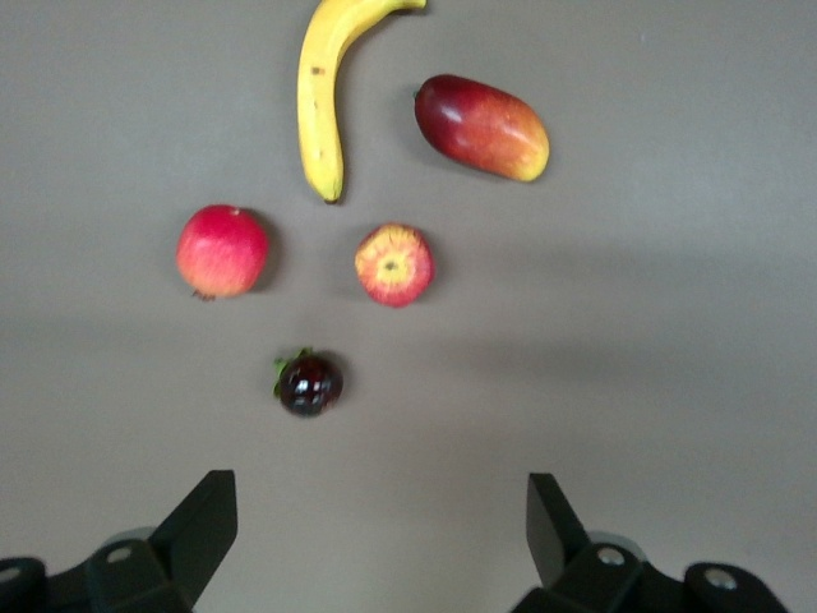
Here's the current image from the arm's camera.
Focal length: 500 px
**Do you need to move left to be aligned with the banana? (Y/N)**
Y

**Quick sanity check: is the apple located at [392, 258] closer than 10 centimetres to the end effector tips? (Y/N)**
N

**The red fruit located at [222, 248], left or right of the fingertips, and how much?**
Probably 14.6 centimetres to the left.

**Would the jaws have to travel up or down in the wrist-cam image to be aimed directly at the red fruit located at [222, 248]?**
Up, in its own frame.

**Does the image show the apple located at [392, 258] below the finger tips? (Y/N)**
N.

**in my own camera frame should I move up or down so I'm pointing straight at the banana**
That's a move up.

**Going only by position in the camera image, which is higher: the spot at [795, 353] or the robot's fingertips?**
The spot at [795, 353] is higher in the camera image.

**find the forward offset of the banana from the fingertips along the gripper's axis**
The banana is 25.8 centimetres ahead.

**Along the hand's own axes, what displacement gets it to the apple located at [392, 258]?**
You'd move 0.7 centimetres to the left, 8.4 centimetres up and 25.1 centimetres forward.

